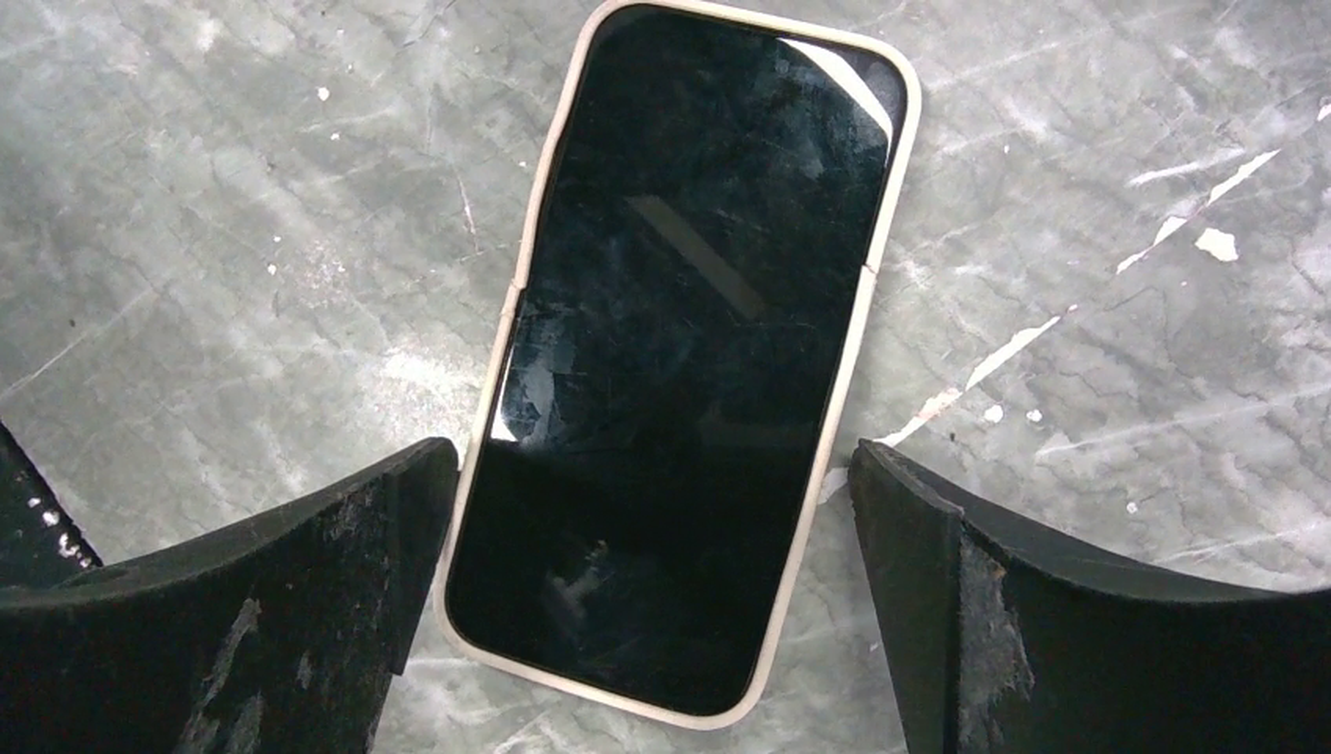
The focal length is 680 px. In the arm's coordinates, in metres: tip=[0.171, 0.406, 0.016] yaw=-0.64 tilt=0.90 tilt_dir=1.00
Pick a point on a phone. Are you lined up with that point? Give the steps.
Phone: at (732, 132)
Going straight down, the gripper lands at: (651, 459)
Gap right in the picture ~ 0.017 m
Gap up in the picture ~ 0.071 m
Picture right, in the arm's axes = (cos(yaw), sin(yaw)) = (cos(-0.64), sin(-0.64)) = (0.802, -0.597)
Picture up, in the arm's axes = (-sin(yaw), cos(yaw)) = (0.597, 0.802)
Move = gap right * picture right + gap up * picture up = 0.017 * (0.802, -0.597) + 0.071 * (0.597, 0.802) = (0.056, 0.047) m
Goal = tip + move = (0.171, 0.406) + (0.056, 0.047) = (0.227, 0.453) m
Distance to move = sqrt(0.056**2 + 0.047**2) = 0.073 m
Lined up (within 0.02 m)? 0.073 >= 0.02, so no
